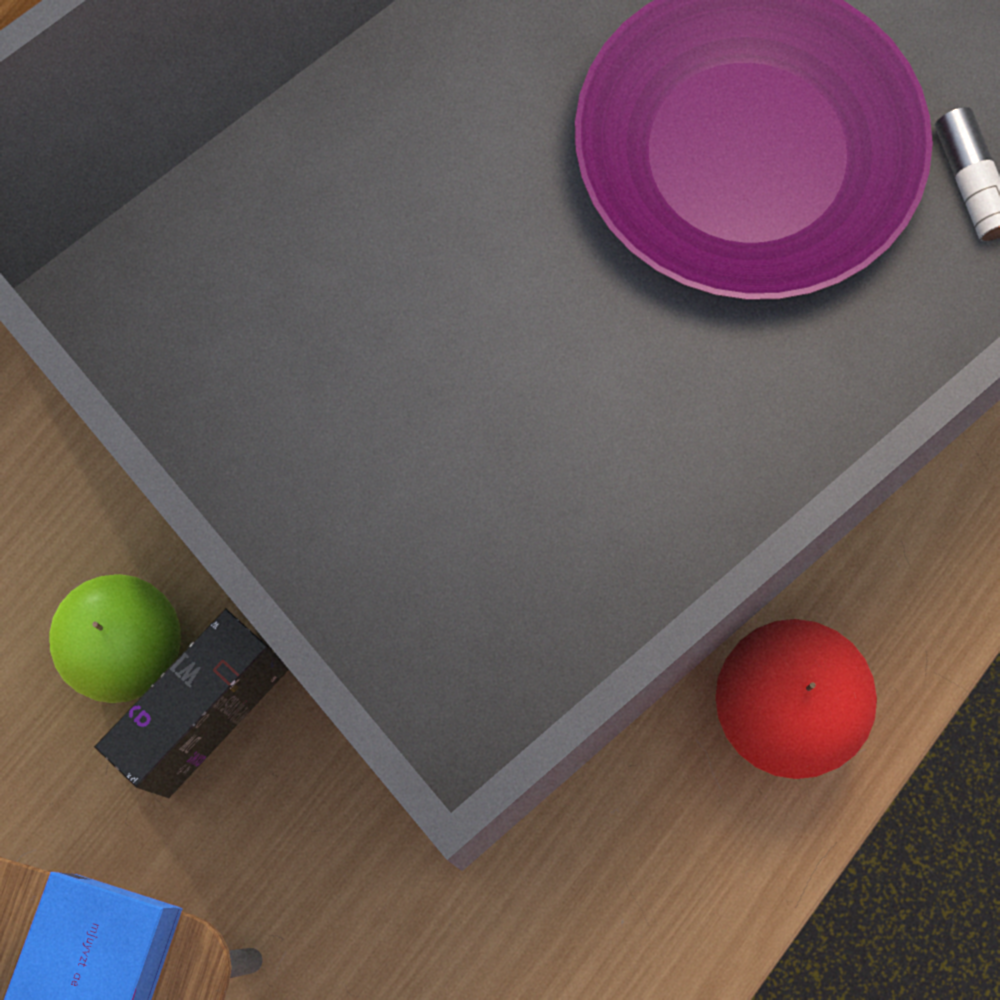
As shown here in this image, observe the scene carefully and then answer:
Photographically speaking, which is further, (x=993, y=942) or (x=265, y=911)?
(x=993, y=942)

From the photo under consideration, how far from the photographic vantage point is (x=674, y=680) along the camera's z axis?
2.435 ft

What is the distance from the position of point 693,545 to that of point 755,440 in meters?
0.07

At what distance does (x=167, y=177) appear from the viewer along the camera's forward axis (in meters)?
0.85

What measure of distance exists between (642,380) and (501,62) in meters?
0.20

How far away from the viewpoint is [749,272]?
2.687 ft

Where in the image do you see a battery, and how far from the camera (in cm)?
[972,169], 82.7 cm

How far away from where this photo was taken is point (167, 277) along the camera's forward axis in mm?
838

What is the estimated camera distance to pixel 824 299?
0.83 m

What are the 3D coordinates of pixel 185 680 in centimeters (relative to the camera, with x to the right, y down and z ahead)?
(-14.4, 8.2, 71.5)

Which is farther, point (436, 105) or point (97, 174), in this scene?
point (436, 105)

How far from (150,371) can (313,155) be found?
0.489 ft

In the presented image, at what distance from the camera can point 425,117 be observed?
86.0 centimetres

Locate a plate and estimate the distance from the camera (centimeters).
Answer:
(753,142), 85.0 centimeters

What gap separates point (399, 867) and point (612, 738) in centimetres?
12.1

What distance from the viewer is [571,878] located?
759 millimetres

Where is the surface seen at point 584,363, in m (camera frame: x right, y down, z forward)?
(0.044, -0.072, 0.823)

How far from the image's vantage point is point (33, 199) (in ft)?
2.57
